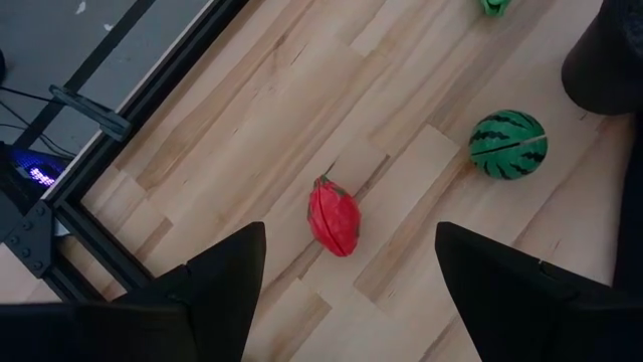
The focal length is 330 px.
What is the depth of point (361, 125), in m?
0.343
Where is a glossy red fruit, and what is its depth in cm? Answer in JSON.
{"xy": [334, 211], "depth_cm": 29.0}
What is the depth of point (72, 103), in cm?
34.6
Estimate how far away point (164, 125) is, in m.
0.367
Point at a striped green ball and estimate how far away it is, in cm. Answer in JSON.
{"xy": [507, 141], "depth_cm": 27.2}
